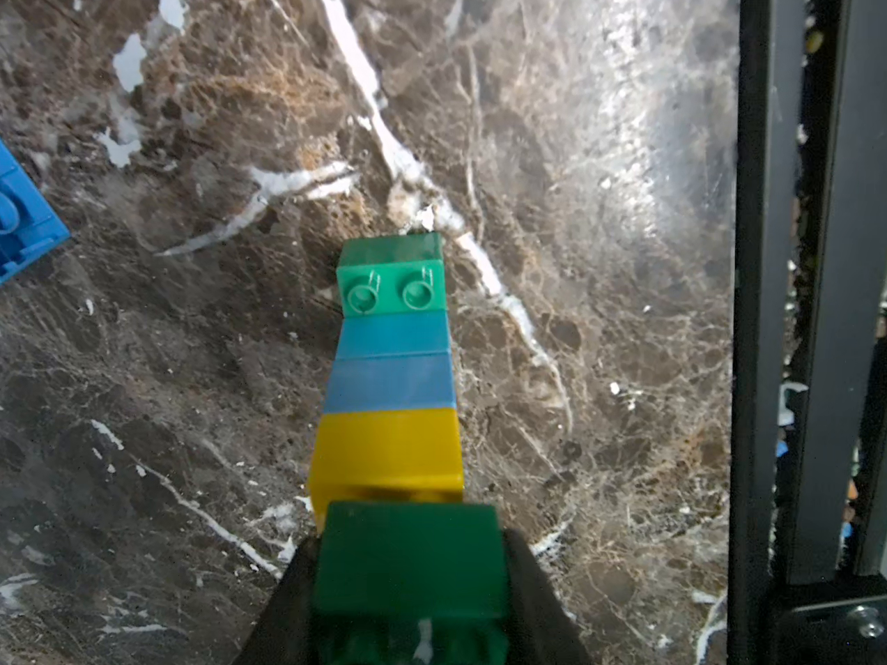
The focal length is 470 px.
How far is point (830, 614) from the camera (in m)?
0.226
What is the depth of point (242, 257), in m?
0.158
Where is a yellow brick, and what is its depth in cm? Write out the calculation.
Location: (391, 454)
Endpoints: (309, 473), (461, 457)
Apparent size = sqrt((461 - 309)^2 + (473 - 457)^2) = 153 px
Real size: about 3.1 cm
Depth = focal length * real size / apparent size = 470 * 3.1 / 153 = 9.5 cm
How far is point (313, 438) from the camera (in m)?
0.195
